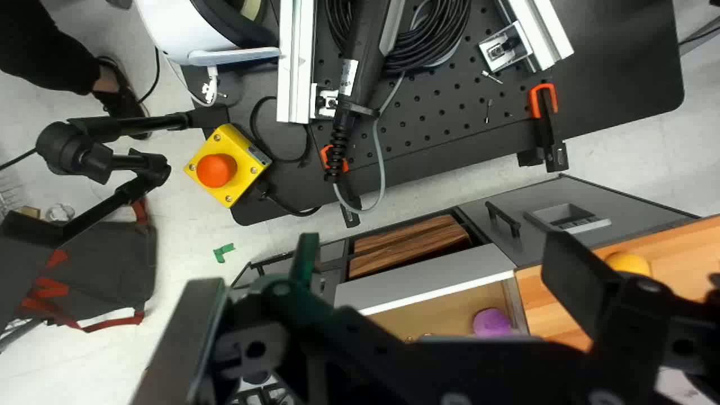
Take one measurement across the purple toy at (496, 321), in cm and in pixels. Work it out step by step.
True size ≈ 7.1 cm
Opposite edges: (473, 324), (509, 320)
Size in the image = √((509 - 473)² + (324 - 320)²) = 36 px
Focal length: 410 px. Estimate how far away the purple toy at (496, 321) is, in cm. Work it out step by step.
Depth = focal length · true size / size in the image = 410 · 7.1 / 36 = 80.9 cm
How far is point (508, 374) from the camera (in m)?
0.086
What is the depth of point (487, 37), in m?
0.574
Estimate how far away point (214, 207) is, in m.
1.371
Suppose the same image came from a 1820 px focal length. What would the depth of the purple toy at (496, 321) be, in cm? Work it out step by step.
Depth = focal length · true size / size in the image = 1820 · 7.1 / 36 = 358.9 cm
